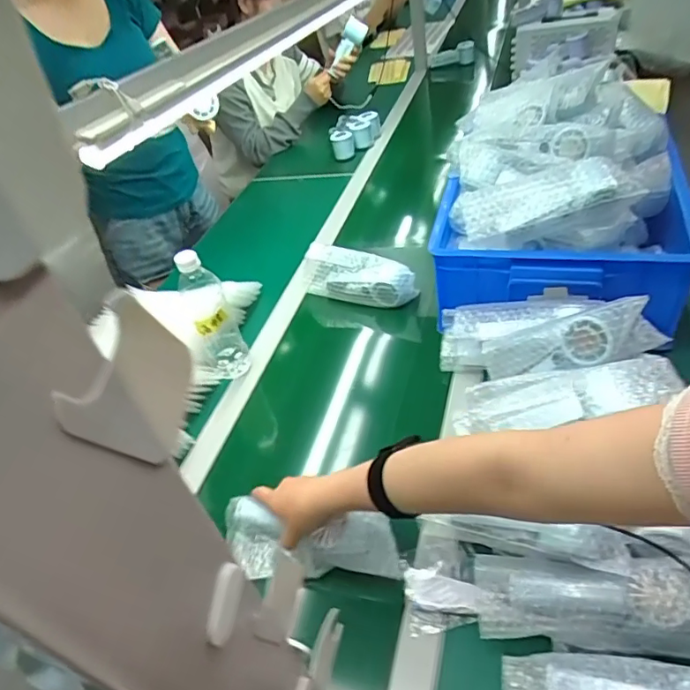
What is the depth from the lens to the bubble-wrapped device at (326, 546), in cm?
59.9
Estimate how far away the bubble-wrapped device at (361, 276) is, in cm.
95.7
